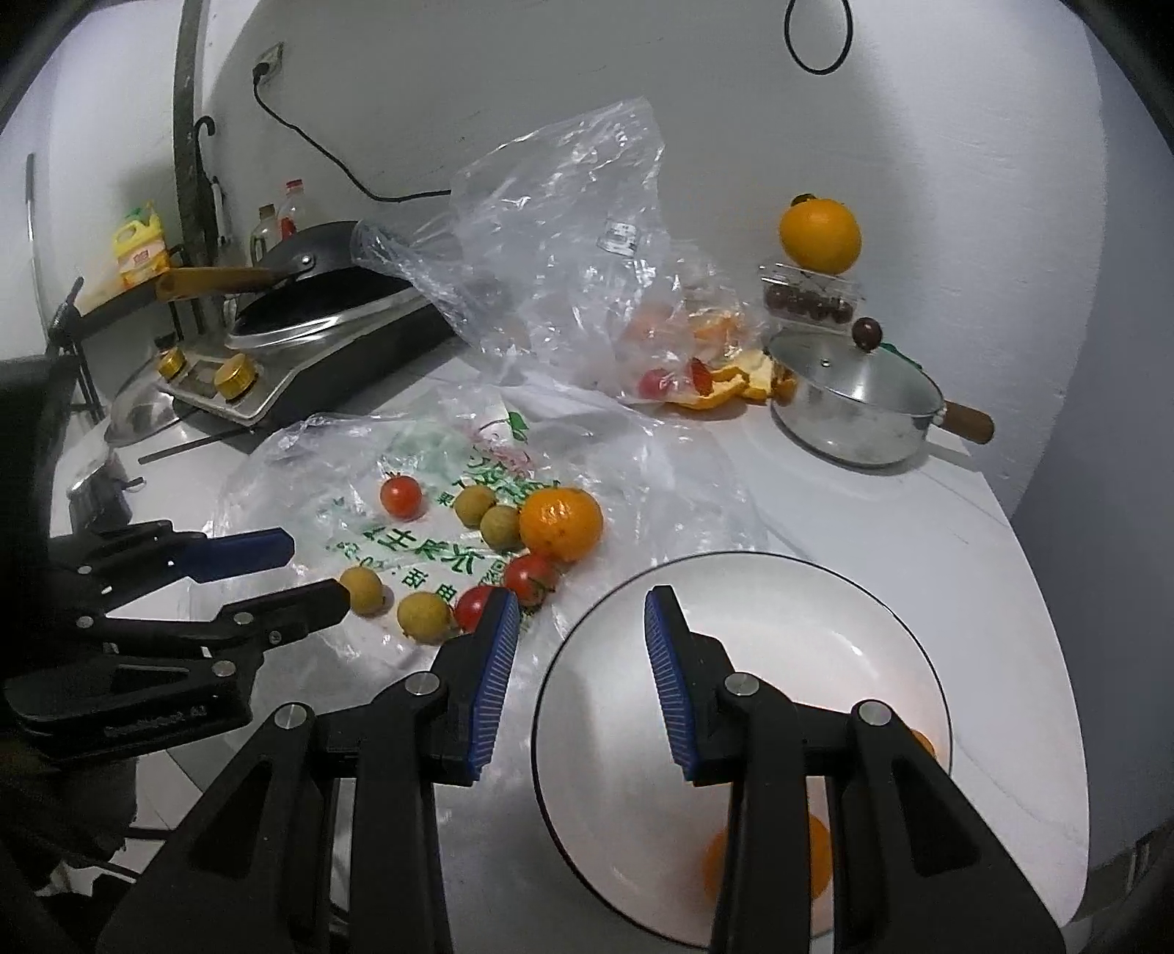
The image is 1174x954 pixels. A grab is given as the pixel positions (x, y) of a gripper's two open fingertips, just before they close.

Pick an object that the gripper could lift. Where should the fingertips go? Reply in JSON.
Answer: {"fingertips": [[368, 523], [442, 491]]}

